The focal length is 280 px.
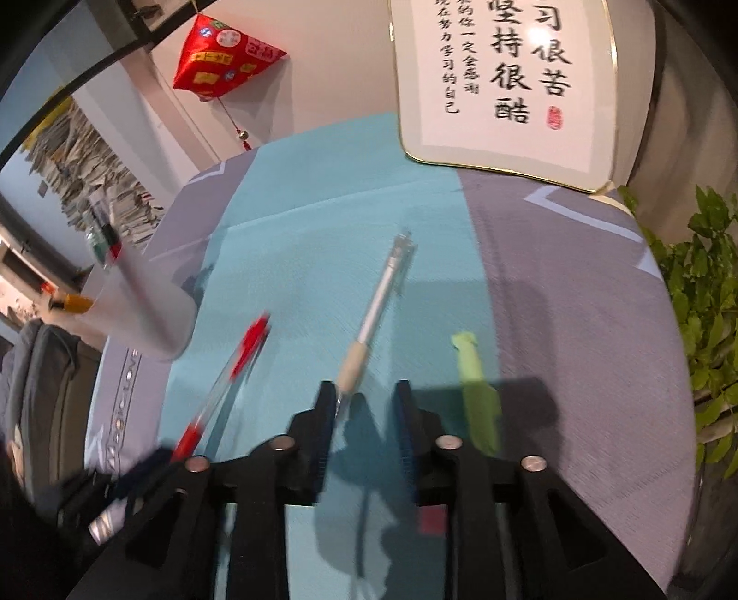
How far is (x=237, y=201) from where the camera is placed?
0.288 m

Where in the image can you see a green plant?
(706,300)

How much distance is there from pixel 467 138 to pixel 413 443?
23.1 centimetres

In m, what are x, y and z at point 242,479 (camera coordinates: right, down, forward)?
(-0.032, 0.043, 0.060)

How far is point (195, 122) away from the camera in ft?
1.559

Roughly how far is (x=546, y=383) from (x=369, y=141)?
11.24 inches

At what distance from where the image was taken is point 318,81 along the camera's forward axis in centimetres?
41.2

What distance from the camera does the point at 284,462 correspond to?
7.2 cm

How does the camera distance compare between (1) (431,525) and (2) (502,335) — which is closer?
(1) (431,525)

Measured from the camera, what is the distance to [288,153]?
0.311 m

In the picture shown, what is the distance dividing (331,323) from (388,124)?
0.257 meters

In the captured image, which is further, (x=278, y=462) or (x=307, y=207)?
(x=307, y=207)

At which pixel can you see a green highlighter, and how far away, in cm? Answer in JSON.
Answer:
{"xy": [475, 393], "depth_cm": 13.0}

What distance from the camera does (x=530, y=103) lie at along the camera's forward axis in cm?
14.9

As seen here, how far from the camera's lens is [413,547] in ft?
0.351

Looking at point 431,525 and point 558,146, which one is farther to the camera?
point 558,146

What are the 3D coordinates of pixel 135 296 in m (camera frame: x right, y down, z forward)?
(-0.169, -0.014, 0.157)

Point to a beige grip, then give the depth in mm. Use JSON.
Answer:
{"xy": [353, 369], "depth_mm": 156}

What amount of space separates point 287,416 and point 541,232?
0.209m

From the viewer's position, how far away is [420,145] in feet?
0.712
